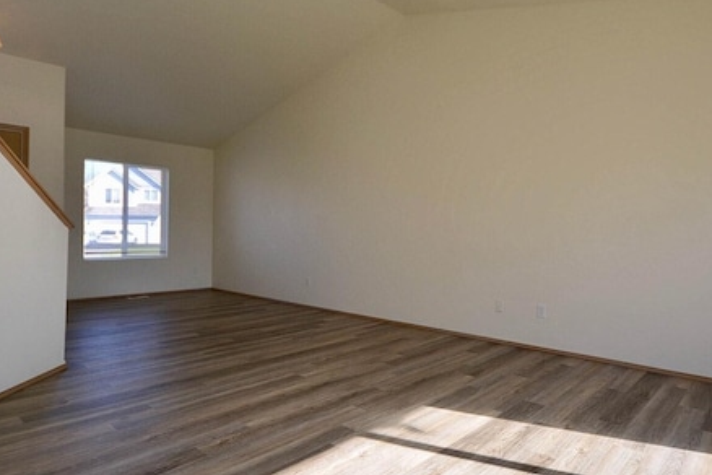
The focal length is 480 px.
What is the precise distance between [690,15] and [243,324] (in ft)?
17.0

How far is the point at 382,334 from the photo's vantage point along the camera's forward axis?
5162mm

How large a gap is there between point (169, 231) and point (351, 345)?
4.52 meters

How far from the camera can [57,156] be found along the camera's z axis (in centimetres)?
539

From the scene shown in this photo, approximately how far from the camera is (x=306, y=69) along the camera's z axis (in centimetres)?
636

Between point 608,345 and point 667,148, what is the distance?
1757 millimetres

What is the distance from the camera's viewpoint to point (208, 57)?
5680 mm

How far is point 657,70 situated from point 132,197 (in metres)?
7.04

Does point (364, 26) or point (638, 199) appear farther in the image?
point (364, 26)

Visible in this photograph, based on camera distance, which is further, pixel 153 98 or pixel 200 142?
pixel 200 142

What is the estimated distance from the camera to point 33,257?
3.35 meters

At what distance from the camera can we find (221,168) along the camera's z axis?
26.9ft

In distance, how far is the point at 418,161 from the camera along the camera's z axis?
549 centimetres

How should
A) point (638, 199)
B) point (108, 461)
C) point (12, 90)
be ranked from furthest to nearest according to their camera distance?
point (12, 90) → point (638, 199) → point (108, 461)

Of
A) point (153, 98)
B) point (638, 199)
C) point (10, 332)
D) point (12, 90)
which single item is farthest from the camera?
point (153, 98)

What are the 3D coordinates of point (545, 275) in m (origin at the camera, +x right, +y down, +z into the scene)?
(1.82, 0.36, 4.52)

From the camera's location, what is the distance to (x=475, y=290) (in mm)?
5007

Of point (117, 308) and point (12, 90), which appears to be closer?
point (12, 90)

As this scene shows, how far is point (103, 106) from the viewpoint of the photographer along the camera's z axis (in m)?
6.28

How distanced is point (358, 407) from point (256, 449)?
0.79 metres

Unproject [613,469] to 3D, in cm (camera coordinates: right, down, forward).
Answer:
(125, 113, 229)

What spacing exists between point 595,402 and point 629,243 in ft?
5.11

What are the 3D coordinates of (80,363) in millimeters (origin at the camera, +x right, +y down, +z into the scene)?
(-2178, 997, 3903)
